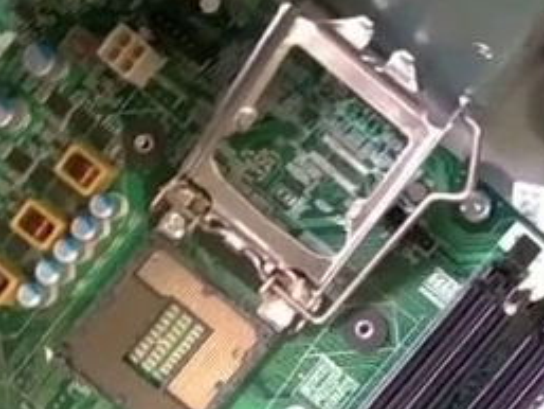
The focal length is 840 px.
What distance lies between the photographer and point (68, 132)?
9.15 inches

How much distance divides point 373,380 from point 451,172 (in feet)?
0.191

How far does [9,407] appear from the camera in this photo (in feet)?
0.758

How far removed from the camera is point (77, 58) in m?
0.230

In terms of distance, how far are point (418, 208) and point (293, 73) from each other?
0.051 metres

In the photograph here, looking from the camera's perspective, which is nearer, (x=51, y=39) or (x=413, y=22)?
(x=413, y=22)

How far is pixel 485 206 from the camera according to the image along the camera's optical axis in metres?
0.215

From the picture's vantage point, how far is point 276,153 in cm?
22.4

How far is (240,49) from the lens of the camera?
0.228 meters

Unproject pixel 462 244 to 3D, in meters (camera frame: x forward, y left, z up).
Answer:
(0.216, -0.050, -0.010)

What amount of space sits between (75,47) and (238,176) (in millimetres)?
52

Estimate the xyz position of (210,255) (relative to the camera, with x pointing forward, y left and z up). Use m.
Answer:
(0.224, 0.016, -0.014)

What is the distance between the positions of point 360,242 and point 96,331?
0.073 m

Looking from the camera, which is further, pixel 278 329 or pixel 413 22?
pixel 278 329

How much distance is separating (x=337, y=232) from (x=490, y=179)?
0.045 meters

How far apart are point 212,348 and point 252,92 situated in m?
0.066

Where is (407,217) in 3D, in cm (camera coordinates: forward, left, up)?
(20.9, -3.4, -0.3)

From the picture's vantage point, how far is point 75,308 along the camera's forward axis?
23.0cm

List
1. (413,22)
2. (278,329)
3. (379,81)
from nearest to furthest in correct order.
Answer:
(413,22)
(379,81)
(278,329)

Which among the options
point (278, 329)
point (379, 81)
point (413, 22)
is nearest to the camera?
point (413, 22)

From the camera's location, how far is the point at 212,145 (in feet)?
0.707

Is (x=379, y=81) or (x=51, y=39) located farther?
(x=51, y=39)

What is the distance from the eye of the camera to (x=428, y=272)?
21.7cm
